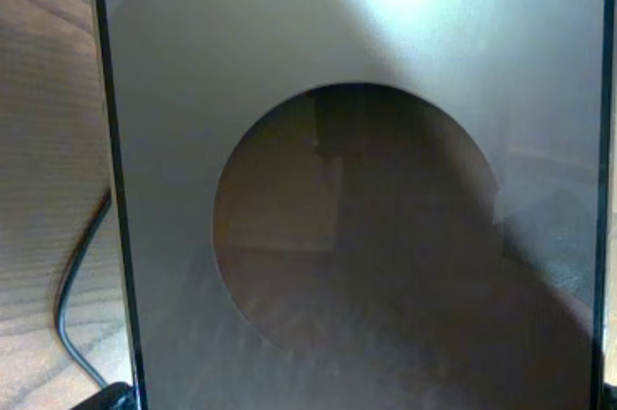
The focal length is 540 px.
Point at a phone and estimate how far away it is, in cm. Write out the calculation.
Pixel: (358, 67)
Endpoints: (120, 224), (606, 224)
Size in pixels = 606 - 120 = 486 px
Actual size: about 7.5 cm
Depth = focal length * actual size / size in pixels = 540 * 7.5 / 486 = 8.3 cm
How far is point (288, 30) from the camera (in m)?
0.078
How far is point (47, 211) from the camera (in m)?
0.318
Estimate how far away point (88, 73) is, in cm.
32.4
